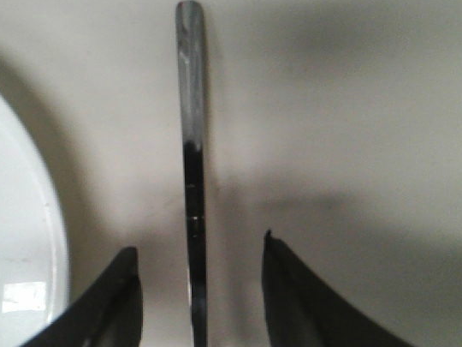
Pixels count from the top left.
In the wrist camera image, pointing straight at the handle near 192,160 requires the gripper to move up.
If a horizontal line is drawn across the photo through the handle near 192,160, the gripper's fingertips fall below it.
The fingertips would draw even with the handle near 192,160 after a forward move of 4.0 cm.
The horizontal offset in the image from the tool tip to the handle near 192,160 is 0.4 cm left.
